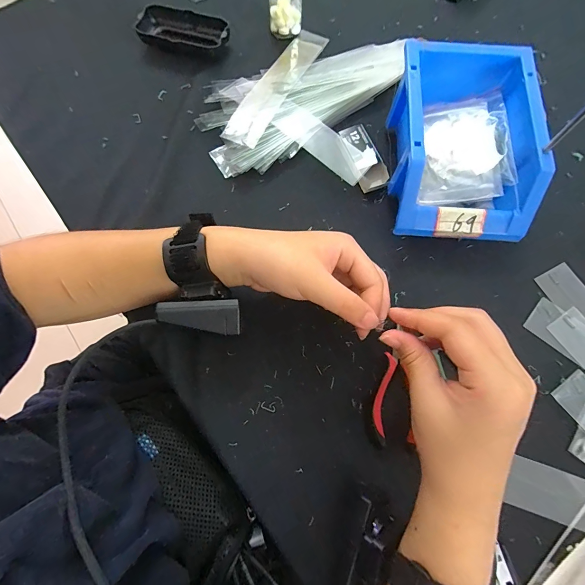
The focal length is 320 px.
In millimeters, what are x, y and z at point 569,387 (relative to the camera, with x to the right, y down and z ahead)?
(256, 88, 297)

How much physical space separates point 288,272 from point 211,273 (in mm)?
67

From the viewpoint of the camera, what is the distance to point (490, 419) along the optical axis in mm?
185

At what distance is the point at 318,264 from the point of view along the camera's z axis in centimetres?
23.7

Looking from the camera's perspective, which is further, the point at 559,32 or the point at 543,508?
the point at 559,32

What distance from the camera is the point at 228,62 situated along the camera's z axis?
1.291ft

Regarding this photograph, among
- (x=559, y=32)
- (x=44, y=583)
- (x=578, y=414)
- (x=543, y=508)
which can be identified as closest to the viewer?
(x=44, y=583)

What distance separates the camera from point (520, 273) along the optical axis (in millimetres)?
336

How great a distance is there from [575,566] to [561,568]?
0.01 m

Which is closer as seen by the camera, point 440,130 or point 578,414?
point 578,414

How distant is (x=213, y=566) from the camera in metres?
0.28

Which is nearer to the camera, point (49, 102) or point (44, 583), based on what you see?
point (44, 583)

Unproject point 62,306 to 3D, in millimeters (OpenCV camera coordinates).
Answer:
(-198, 12, 275)

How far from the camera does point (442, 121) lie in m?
0.34

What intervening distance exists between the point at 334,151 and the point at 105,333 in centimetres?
41.6

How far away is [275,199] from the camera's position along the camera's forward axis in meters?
0.35

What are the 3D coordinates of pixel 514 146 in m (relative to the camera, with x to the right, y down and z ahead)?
(0.213, -0.141, 0.308)

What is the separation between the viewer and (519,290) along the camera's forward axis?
1.088 feet

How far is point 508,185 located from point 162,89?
0.40 m

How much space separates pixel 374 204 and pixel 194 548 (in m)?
0.37

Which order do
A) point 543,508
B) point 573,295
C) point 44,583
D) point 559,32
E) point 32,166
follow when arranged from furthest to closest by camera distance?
point 559,32, point 32,166, point 573,295, point 543,508, point 44,583

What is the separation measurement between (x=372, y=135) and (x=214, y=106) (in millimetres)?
190

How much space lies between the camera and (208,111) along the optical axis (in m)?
0.38
